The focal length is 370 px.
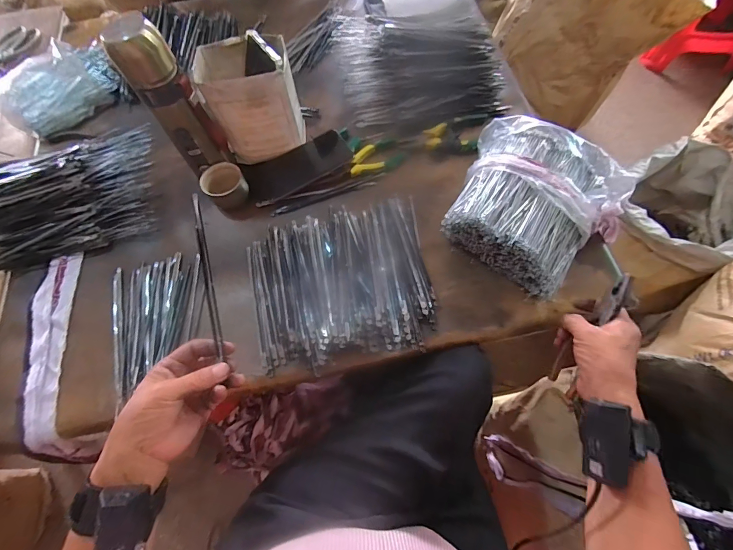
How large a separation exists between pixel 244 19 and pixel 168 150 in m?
0.359

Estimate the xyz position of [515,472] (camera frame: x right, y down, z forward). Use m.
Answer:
(0.283, 0.376, 0.696)

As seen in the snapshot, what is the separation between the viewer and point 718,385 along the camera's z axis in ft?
1.767

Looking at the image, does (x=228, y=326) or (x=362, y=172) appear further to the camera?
(x=362, y=172)

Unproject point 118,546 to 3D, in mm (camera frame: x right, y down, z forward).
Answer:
(-181, 198, 268)

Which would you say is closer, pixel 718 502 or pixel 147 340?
pixel 147 340

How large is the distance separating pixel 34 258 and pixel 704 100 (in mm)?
2250

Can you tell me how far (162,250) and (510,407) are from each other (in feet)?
2.178

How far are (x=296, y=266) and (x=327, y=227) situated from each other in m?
0.075

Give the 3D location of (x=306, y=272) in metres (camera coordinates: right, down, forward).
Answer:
(-0.084, -0.003, 0.511)

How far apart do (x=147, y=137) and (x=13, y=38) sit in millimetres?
475

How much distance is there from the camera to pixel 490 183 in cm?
48.3

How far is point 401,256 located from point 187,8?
709 millimetres

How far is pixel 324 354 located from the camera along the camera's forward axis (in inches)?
18.27

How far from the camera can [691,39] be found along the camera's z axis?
1.418 meters

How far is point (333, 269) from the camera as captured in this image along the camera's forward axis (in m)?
0.507

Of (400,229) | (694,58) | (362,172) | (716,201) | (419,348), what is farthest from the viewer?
(694,58)

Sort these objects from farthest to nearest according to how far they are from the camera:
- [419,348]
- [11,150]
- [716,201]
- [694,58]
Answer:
[694,58] > [716,201] > [11,150] > [419,348]

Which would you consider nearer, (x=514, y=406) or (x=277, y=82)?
(x=277, y=82)

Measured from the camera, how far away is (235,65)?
0.535 metres

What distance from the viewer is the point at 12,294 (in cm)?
54.5

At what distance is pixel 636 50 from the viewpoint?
81.7 cm

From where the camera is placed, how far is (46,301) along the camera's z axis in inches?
20.74
